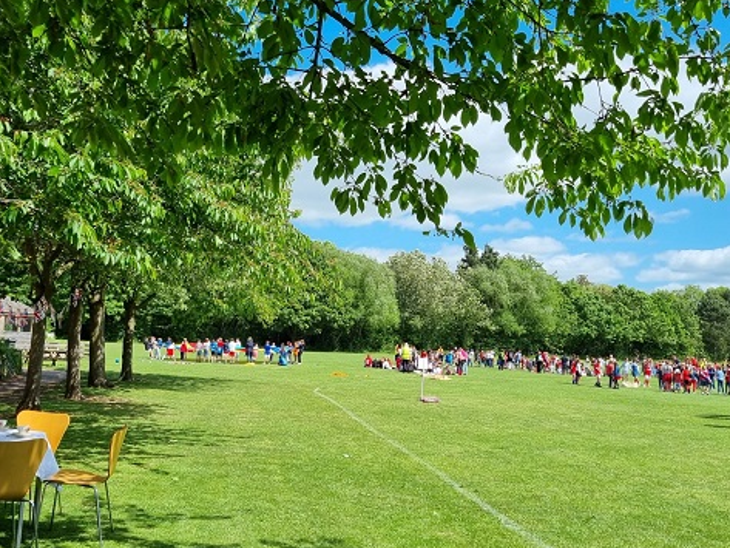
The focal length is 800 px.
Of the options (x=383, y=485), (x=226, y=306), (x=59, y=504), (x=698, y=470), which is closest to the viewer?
(x=59, y=504)

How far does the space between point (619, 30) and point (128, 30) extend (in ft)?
11.0

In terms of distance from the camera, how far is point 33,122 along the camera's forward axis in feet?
34.5

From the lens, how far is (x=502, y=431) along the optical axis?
703 inches

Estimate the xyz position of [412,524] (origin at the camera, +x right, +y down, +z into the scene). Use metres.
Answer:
(0.51, 2.66, 8.50)

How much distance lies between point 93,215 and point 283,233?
6376 mm

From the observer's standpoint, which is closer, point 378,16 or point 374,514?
point 378,16

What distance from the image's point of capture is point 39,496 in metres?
7.29

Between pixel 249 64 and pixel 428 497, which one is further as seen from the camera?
pixel 428 497

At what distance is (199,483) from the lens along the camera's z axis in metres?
10.4

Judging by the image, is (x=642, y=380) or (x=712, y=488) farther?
(x=642, y=380)

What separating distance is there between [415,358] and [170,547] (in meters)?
46.1

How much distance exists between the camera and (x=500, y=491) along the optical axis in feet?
34.4

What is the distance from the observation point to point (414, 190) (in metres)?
5.74

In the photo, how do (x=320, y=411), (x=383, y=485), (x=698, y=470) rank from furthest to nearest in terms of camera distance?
(x=320, y=411), (x=698, y=470), (x=383, y=485)

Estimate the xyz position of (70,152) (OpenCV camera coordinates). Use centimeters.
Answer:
(-383, -158, 1023)

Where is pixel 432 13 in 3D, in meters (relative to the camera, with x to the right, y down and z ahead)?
(0.45, -1.72, 5.24)

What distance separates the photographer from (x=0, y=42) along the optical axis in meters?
5.89

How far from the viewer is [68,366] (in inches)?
845

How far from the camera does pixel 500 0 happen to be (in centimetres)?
521

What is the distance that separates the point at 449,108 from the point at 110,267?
45.5 feet

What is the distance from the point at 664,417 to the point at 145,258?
17.6 metres

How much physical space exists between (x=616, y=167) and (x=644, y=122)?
48 centimetres
